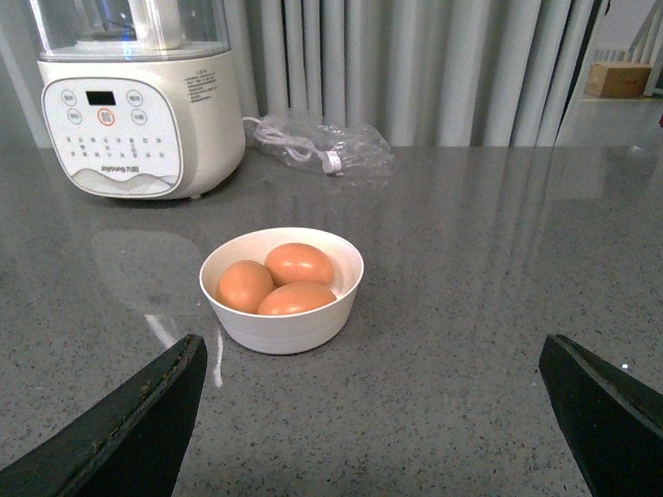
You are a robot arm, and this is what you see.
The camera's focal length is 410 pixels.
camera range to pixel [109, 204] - 520 millimeters
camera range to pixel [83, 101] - 429 millimeters
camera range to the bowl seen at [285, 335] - 267 millimeters
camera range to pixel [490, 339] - 300 millimeters
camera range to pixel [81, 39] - 472 millimeters
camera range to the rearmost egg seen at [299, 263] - 318 millimeters
